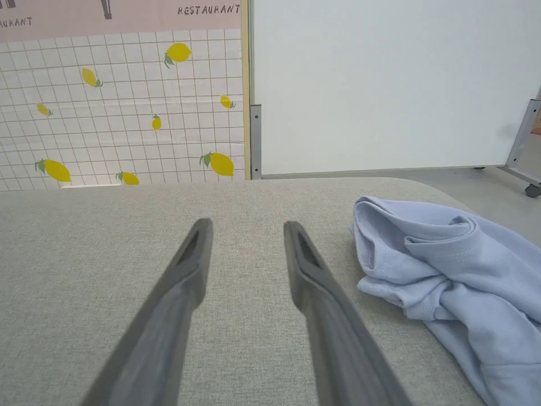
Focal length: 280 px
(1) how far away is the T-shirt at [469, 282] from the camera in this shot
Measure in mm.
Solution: 236
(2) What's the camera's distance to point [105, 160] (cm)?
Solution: 91.7
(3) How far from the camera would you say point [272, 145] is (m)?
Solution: 1.139
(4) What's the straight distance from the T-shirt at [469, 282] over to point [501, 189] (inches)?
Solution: 55.2
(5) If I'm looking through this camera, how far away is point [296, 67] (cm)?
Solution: 100.7
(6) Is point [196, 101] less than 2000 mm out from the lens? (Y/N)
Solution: Y.
